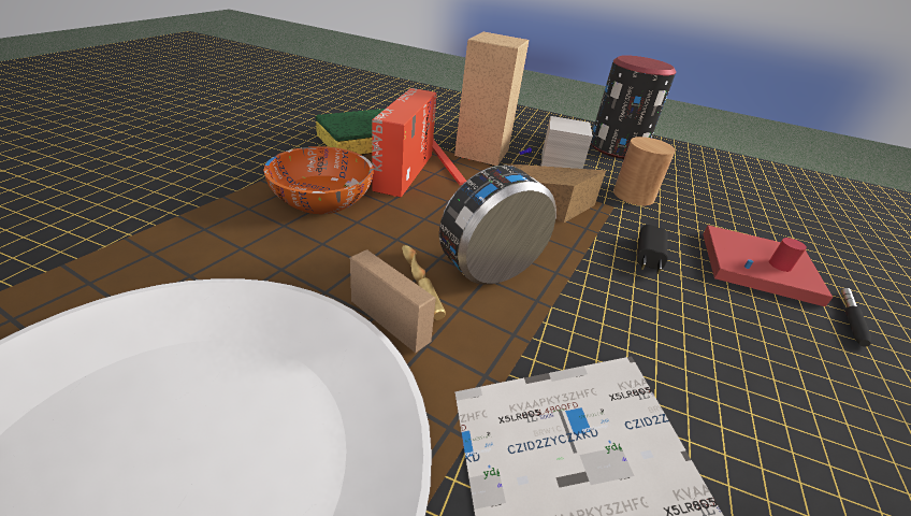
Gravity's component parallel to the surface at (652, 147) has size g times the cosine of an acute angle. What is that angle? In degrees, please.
88
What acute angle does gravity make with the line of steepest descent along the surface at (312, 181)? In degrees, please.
88
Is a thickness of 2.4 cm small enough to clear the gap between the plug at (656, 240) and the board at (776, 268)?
Yes.
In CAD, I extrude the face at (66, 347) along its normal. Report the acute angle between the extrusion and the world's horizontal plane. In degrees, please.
70
